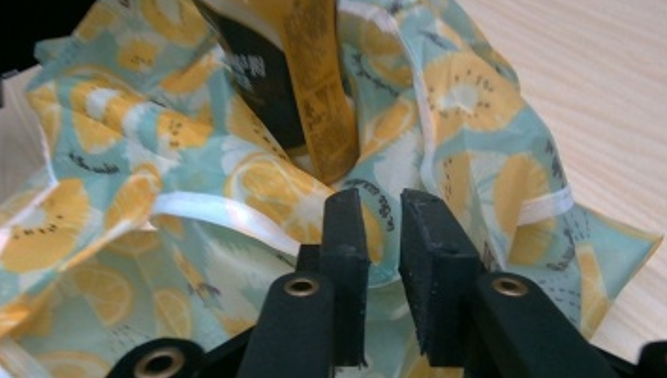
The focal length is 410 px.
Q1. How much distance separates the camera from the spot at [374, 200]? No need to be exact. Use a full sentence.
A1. The estimated depth of the spot at [374, 200] from the camera is 14 centimetres.

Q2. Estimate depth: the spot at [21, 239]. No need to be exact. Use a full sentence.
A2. The spot at [21, 239] sits 16 centimetres from the camera.

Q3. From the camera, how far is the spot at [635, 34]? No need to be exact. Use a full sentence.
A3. The z-distance from the camera to the spot at [635, 34] is 27 centimetres.

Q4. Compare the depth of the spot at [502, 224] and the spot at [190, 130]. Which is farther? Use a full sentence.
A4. Of the pair the spot at [502, 224] and the spot at [190, 130], the one farther out is the spot at [190, 130].

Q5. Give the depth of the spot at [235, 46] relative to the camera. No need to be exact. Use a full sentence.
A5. The camera depth at the spot at [235, 46] is 16 centimetres.

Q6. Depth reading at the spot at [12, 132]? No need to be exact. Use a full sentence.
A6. The distance from the camera to the spot at [12, 132] comes out to 29 centimetres.

